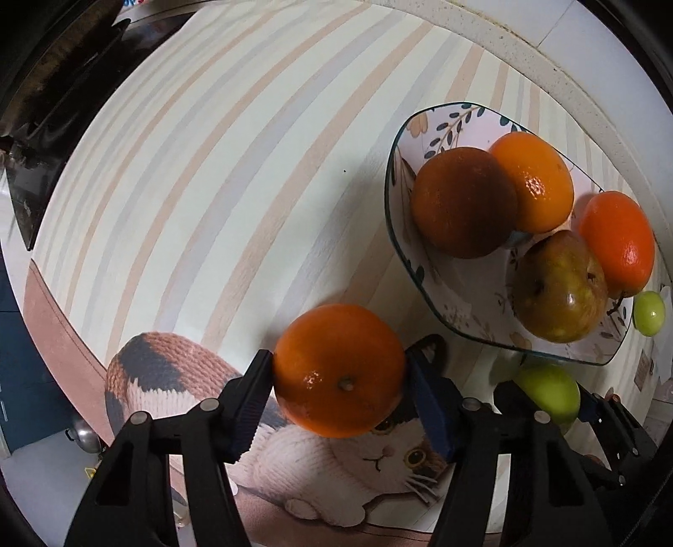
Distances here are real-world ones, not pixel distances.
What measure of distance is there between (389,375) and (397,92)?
19.5cm

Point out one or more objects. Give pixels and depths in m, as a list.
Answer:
- round orange tangerine (339, 370): 0.095 m

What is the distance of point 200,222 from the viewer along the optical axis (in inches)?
5.67

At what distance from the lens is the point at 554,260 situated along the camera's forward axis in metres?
0.091

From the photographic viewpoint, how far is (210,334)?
5.51 inches

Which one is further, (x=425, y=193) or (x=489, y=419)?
(x=425, y=193)

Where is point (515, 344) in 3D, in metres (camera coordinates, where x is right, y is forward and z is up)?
(0.099, 0.117, -0.033)

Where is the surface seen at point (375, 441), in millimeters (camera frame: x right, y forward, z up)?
(23, 138, -97)

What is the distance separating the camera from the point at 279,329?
0.464 feet

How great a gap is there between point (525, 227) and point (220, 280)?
179 mm

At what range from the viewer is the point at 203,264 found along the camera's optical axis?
143mm

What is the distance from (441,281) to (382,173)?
0.249 feet

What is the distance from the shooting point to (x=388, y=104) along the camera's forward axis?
0.503 feet

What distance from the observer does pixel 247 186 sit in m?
0.146

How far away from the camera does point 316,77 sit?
154 millimetres

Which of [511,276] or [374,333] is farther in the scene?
[511,276]

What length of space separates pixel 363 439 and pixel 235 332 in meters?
0.101
